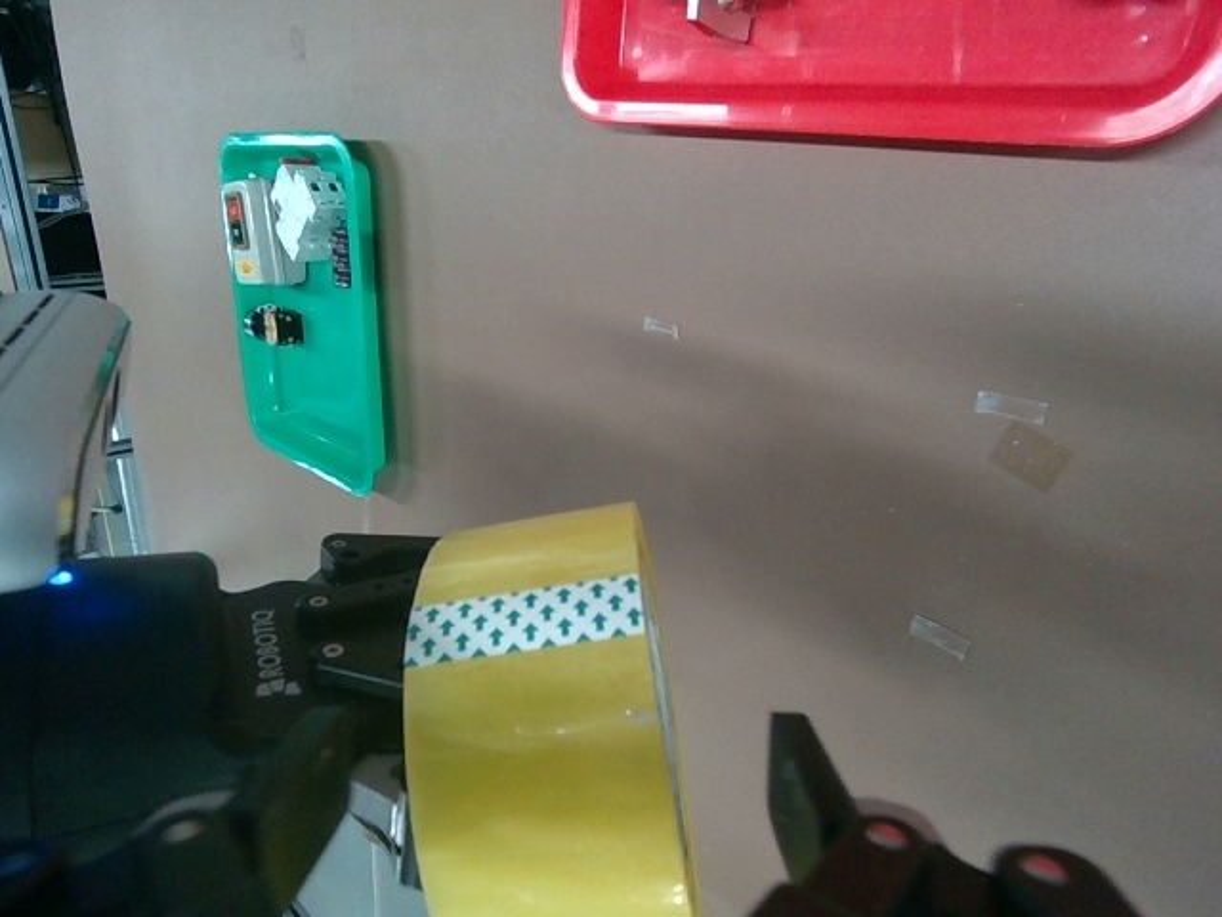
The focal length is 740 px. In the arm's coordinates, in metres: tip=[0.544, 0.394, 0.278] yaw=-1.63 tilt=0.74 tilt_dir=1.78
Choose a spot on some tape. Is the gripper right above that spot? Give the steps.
Tape: at (545, 788)
Going straight down, the gripper lands at: (574, 725)
Error right in the picture: about -0.002 m
Error up in the picture: about -0.012 m
Picture right, in the arm's axes = (cos(yaw), sin(yaw)) = (cos(-1.63), sin(-1.63)) = (-0.059, -0.998)
Picture up, in the arm's axes = (-sin(yaw), cos(yaw)) = (0.998, -0.059)
Move = error right * picture right + error up * picture up = -0.002 * (-0.059, -0.998) + (-0.012) * (0.998, -0.059) = (-0.012, 0.003) m
New position = tip + move = (0.544, 0.394) + (-0.012, 0.003) = (0.532, 0.397) m
Length of the move = sqrt((-0.012)^2 + 0.003^2) = 0.012 m
Lined up (within 0.02 m)? 0.012 < 0.02, so yes
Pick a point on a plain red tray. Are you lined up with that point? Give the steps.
Plain red tray: at (978, 71)
Going straight down, the gripper lands at: (574, 725)
Error right in the picture: about -0.013 m (as if seen from straight overhead; perspective puts the point's pixel right of the landing spot)
Error up in the picture: about 0.174 m
Picture right, in the arm's axes = (cos(yaw), sin(yaw)) = (cos(-1.63), sin(-1.63)) = (-0.059, -0.998)
Picture up, in the arm's axes = (-sin(yaw), cos(yaw)) = (0.998, -0.059)
Move = error right * picture right + error up * picture up = -0.013 * (-0.059, -0.998) + 0.174 * (0.998, -0.059) = (0.174, 0.003) m
New position = tip + move = (0.544, 0.394) + (0.174, 0.003) = (0.718, 0.397) m
Length of the move = sqrt(0.174^2 + 0.003^2) = 0.174 m
Lined up (within 0.02 m)? 0.174 >= 0.02, so no
